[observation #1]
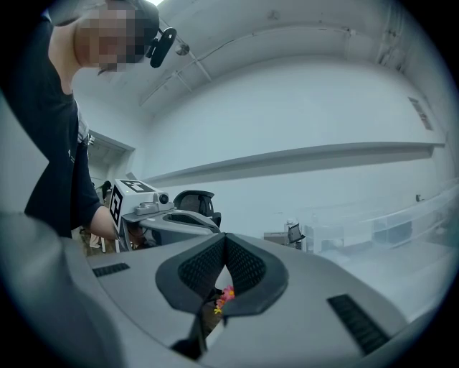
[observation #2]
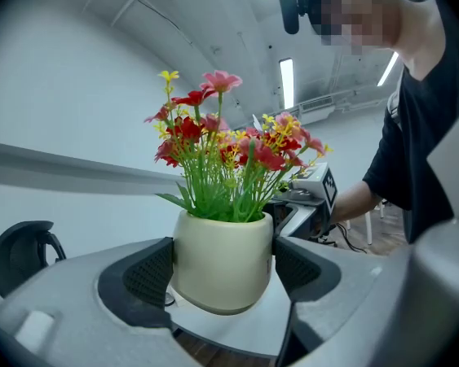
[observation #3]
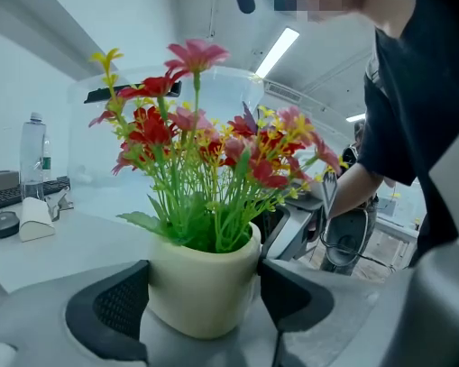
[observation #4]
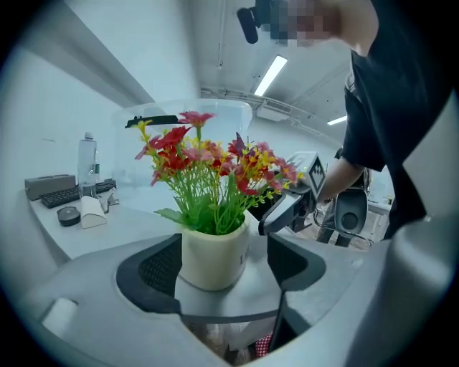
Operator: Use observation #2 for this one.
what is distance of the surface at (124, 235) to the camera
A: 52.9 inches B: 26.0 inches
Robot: B
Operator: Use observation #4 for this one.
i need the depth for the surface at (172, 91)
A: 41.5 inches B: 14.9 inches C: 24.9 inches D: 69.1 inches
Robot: A
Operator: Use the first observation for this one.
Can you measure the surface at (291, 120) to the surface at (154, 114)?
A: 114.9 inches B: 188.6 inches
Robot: A
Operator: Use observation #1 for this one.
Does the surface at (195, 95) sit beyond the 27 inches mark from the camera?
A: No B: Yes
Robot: B
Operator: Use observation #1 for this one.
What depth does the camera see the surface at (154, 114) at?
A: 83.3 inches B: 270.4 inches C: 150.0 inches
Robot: A
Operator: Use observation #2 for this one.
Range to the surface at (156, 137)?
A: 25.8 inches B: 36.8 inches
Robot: B
